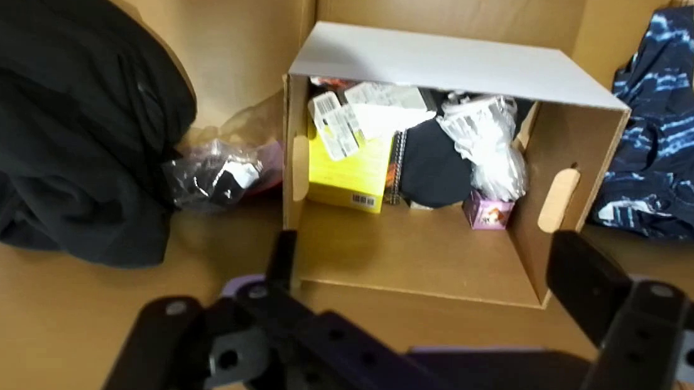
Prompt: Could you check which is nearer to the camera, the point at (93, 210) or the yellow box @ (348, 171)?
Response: the point at (93, 210)

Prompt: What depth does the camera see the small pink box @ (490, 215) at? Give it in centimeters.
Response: 80.6 cm

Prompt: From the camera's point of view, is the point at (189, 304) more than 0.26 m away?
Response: no

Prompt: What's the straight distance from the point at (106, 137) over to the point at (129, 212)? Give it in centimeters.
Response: 11.2 cm

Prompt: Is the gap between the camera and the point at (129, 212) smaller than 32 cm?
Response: no

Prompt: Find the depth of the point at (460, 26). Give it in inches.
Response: 29.6 in

